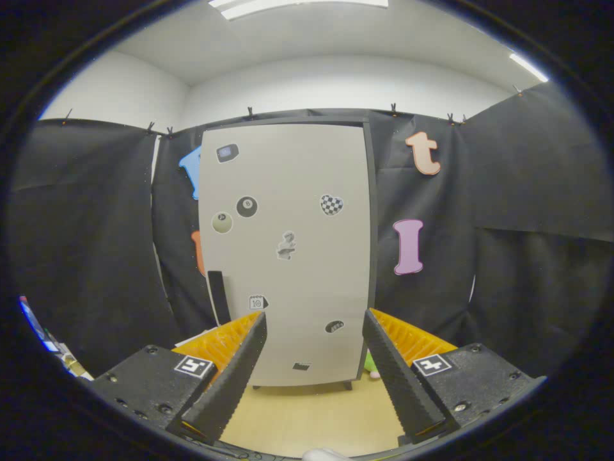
Q: Could you check which is nearer to the camera, the spot at pixel <384, 130> or the pale cabinet door?
A: The pale cabinet door.
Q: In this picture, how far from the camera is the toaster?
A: Toaster not found.
